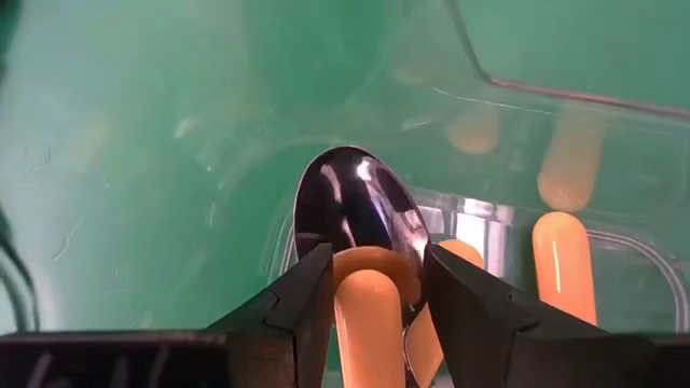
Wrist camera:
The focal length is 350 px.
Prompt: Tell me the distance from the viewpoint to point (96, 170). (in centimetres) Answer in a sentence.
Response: The depth is 13.4 centimeters.

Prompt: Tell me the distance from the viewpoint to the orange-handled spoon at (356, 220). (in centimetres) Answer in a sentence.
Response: The depth is 11.0 centimeters.

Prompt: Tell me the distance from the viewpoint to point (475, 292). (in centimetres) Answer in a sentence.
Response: The depth is 7.3 centimeters.

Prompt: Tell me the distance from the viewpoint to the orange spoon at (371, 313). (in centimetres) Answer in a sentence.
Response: The depth is 9.9 centimeters.

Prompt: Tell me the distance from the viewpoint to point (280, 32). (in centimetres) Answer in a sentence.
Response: The depth is 14.0 centimeters.

